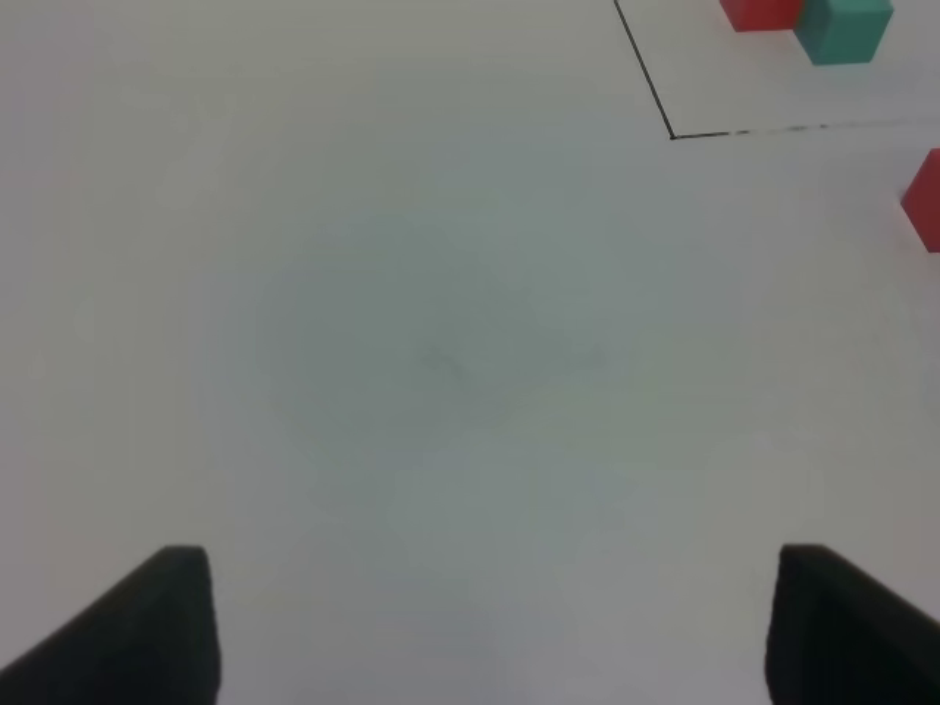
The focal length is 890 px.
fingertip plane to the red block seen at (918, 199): 365 millimeters
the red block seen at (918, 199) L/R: Right
